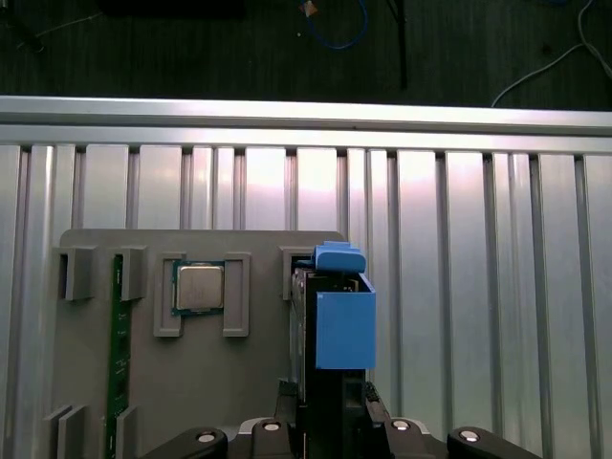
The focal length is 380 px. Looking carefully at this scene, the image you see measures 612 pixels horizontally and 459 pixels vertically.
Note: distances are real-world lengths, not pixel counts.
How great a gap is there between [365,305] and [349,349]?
1.5cm

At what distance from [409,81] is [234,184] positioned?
3.459ft

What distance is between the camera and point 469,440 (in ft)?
0.325

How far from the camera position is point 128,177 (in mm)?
284

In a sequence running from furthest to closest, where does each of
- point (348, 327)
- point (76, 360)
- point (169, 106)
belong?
point (169, 106) > point (76, 360) > point (348, 327)

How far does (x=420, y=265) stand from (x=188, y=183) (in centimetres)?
18.9

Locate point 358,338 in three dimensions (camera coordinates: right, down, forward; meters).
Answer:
(0.017, 0.034, 0.124)

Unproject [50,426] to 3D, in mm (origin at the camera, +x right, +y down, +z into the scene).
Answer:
(-162, 122, 237)

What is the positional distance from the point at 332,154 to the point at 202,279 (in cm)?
13.6

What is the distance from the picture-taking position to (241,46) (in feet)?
3.756

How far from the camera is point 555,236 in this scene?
11.94 inches

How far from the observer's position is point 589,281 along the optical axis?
303 millimetres

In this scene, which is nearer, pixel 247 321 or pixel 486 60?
pixel 247 321

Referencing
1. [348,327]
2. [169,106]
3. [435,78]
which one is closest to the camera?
[348,327]

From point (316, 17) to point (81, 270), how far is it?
3.830 ft

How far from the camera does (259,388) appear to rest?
0.881ft

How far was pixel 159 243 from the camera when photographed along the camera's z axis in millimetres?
271

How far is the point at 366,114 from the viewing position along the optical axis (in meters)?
0.298

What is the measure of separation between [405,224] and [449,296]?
0.215 feet

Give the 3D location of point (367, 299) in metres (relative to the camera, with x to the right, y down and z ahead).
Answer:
(0.020, 0.022, 0.125)

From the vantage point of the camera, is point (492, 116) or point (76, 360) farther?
point (492, 116)

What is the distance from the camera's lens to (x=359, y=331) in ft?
0.407

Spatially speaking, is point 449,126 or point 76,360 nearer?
point 76,360
